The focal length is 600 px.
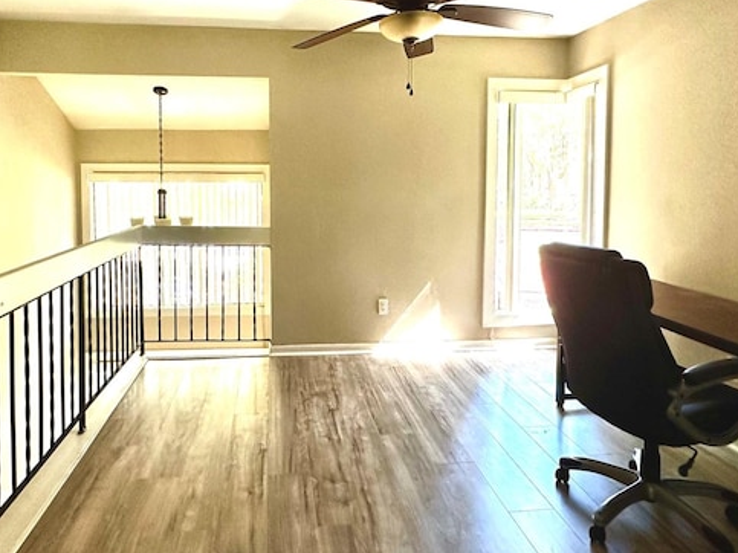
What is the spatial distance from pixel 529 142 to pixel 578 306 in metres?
2.80

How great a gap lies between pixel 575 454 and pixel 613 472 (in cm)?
44

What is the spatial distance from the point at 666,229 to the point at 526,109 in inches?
62.1

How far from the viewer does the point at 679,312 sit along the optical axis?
8.84ft

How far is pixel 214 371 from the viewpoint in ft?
13.5

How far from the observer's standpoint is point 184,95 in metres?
5.06

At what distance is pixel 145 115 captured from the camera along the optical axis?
5509mm

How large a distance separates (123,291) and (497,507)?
9.04 feet

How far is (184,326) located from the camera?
6604mm

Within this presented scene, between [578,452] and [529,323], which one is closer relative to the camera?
[578,452]

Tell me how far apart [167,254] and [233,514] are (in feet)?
15.1

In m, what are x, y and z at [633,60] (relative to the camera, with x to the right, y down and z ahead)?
(1.67, -1.37, 3.82)

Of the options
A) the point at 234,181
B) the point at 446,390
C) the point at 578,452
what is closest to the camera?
the point at 578,452

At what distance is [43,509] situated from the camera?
2.26 meters

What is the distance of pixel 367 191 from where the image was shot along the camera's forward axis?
177 inches

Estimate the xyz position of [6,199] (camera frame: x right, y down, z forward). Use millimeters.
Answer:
(-2651, -565, 4258)

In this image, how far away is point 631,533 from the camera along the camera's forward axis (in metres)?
2.25

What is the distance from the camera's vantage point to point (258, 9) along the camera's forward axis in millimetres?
3765

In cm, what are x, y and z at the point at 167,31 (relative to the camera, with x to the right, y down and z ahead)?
(-142, -173, 410)

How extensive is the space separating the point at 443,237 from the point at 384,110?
1.06m

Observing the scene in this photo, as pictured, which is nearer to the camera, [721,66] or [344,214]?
[721,66]

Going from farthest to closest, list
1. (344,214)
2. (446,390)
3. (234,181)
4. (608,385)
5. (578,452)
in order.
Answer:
1. (234,181)
2. (344,214)
3. (446,390)
4. (578,452)
5. (608,385)
